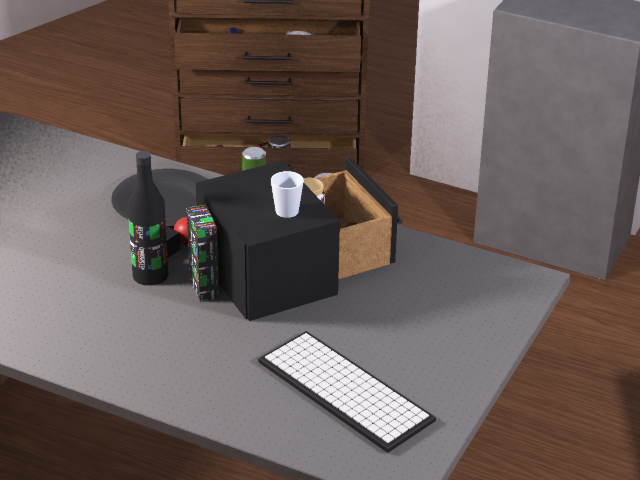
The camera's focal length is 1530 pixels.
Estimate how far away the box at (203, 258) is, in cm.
322.1
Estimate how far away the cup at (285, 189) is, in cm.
316.0
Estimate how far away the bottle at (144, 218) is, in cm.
314.7
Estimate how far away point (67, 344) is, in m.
3.077
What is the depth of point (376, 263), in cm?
327.1
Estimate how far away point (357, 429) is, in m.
2.868
